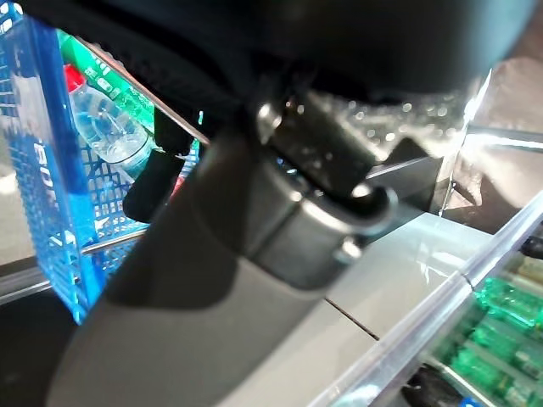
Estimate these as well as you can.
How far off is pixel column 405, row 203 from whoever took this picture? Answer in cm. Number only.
97.9

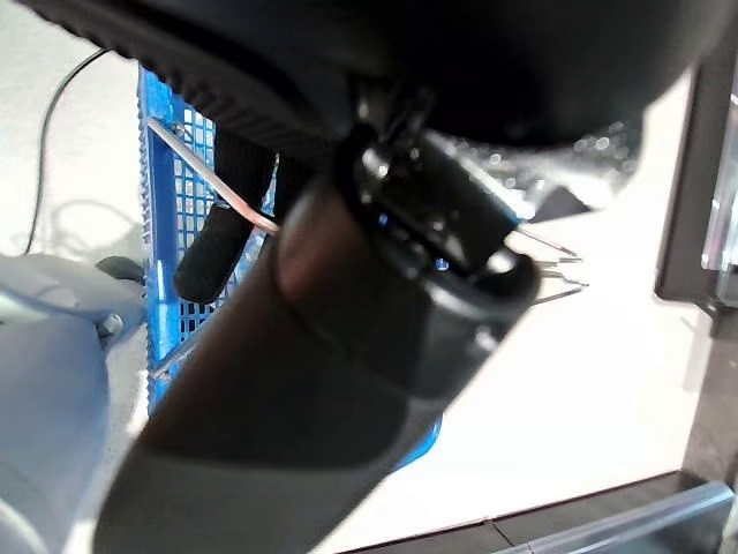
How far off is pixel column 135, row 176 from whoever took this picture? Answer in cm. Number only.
42.5

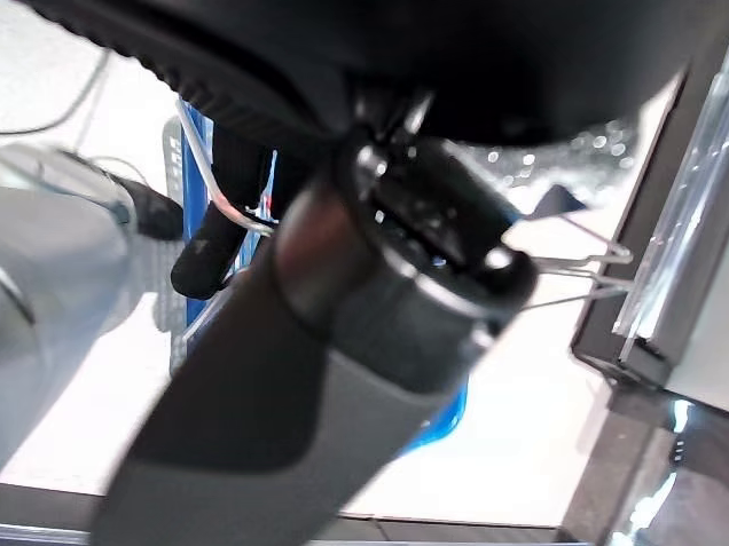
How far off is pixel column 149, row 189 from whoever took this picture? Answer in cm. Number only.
46.0

